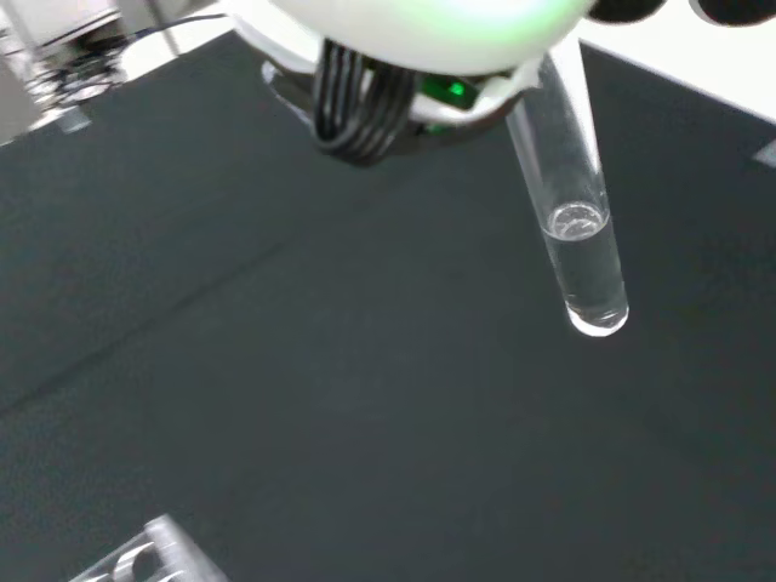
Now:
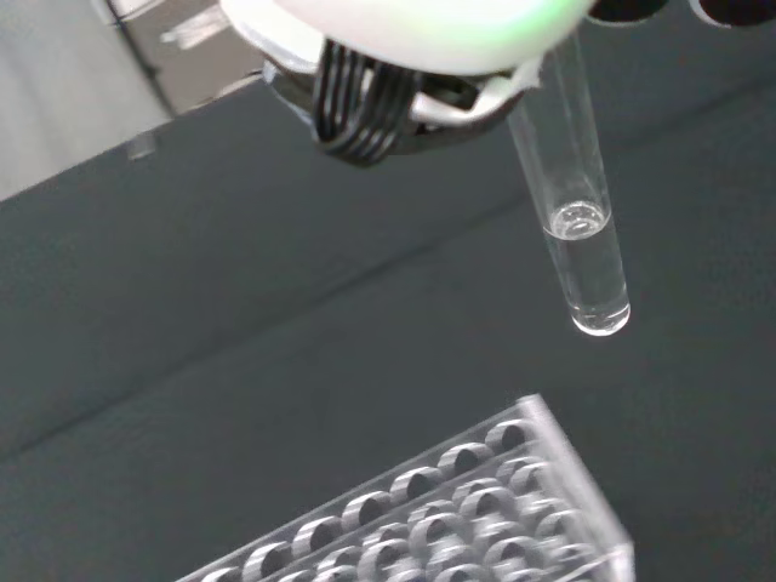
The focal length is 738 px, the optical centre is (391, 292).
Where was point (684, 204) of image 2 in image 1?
[344, 291]
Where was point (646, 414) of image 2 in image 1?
[295, 509]
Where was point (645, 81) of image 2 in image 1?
[320, 171]
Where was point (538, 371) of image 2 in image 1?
[200, 478]
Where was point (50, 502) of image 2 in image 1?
out of view
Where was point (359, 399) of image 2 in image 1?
[15, 534]
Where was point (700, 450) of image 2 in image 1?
[338, 539]
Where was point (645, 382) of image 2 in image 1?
[296, 476]
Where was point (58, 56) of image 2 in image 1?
out of view
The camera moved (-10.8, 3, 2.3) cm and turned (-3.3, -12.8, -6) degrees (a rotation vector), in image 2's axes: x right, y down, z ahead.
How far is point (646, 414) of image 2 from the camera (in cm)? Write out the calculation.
In image 1: (295, 509)
Lens distortion: small
With the camera's turn undone = (295, 509) rotated by (3.3, 12.8, 6) degrees = (441, 460)
Shift in x = 441 − 646 = -205 px
Pixels from centre = 441 − 391 = 50 px
Depth = (focal length × move right − pixels from centre × move ahead) / shift = (738 × (-10.8) − 50 × 2.3) / (-205) = (-7970.4 − 115) / (-205) = -8085.4 / (-205) = 39.4 cm
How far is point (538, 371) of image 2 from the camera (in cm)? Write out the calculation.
In image 1: (200, 478)
Lens distortion: small
With the camera's turn undone = (200, 478) rotated by (3.3, 12.8, 6) degrees = (355, 416)
Shift in x = 355 − 538 = -183 px
Pixels from centre = 355 − 391 = -36 px
Depth = (focal length × move right − pixels from centre × move ahead) / shift = (738 × (-10.8) − (-36) × 2.3) / (-183) = (-7970.4 − (-82.8)) / (-183) = -7887.6 / (-183) = 43.1 cm
